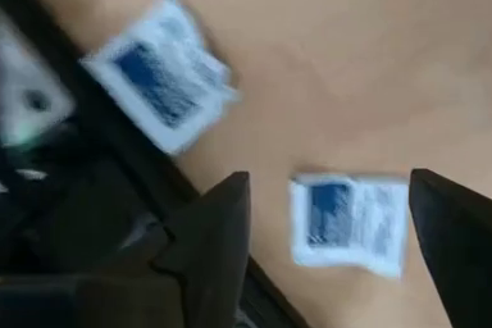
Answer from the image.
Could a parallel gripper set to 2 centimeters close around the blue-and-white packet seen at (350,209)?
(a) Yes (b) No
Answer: b
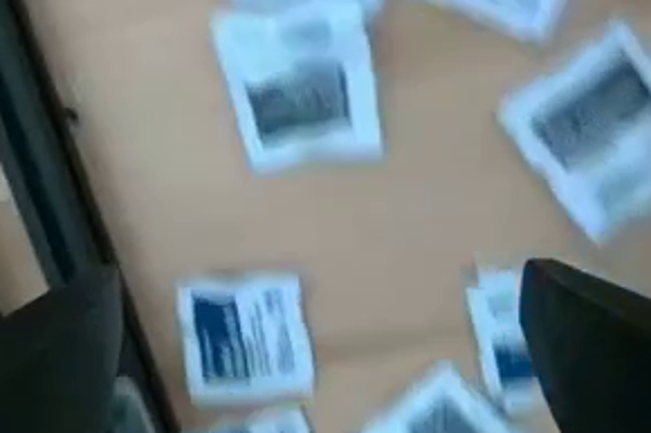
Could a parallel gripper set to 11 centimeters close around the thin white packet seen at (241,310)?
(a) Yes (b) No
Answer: a
